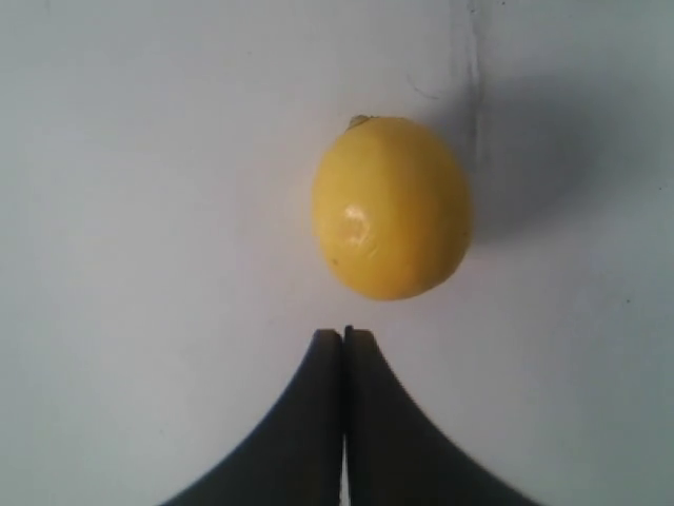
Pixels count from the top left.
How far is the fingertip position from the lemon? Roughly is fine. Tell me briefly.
6 cm, roughly.
